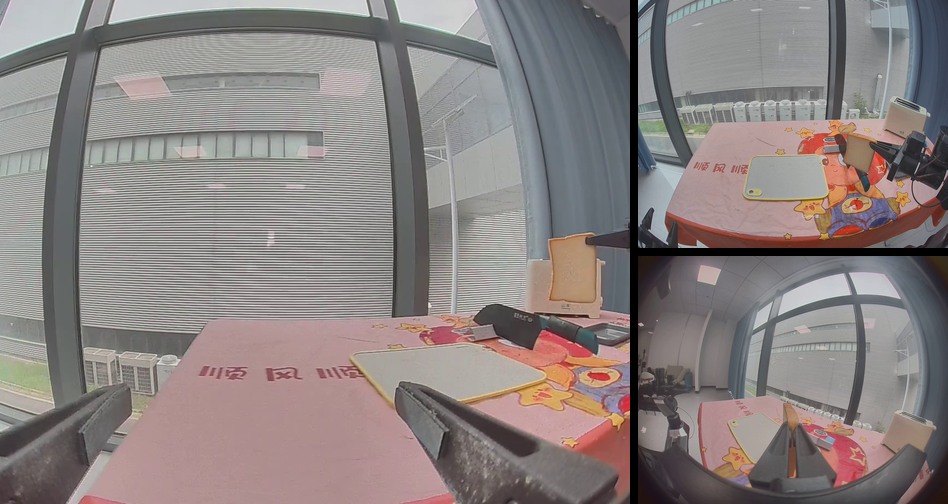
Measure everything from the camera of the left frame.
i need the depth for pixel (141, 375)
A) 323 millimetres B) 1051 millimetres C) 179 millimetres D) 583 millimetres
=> B
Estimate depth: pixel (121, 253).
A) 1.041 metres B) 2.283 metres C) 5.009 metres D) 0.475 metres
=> A
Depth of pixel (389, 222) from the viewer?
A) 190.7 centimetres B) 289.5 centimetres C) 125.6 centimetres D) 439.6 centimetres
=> C
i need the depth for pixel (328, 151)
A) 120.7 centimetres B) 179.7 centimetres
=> A
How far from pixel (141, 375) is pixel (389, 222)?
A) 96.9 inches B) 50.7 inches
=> B
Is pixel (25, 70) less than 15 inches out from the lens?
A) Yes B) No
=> B
